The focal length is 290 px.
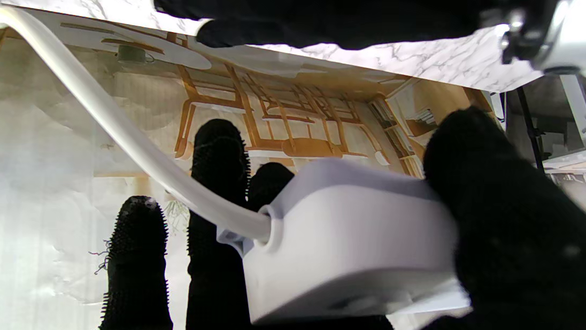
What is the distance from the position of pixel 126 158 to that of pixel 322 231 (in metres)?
0.58

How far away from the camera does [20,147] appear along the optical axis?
1.594 feet

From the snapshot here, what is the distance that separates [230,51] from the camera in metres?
0.78

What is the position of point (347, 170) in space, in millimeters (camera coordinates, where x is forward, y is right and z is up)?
(76, 14, -2)

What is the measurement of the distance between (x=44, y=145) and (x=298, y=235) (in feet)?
2.00

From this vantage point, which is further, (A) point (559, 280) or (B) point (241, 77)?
(B) point (241, 77)

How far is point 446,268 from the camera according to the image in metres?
0.07

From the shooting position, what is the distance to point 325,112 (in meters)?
0.87

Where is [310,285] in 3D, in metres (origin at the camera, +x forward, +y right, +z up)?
(0.069, 0.004, -0.029)

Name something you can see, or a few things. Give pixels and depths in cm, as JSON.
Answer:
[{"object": "power strip", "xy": [349, 243], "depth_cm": 6.6}]

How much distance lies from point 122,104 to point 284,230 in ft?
2.09

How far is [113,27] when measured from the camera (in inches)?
26.72

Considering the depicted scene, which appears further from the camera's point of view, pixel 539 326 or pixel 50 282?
pixel 50 282

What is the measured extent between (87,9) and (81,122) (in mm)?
255

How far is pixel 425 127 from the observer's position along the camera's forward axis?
1154 millimetres

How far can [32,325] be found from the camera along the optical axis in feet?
1.31

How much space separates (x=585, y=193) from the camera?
2.33 m

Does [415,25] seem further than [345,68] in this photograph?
No
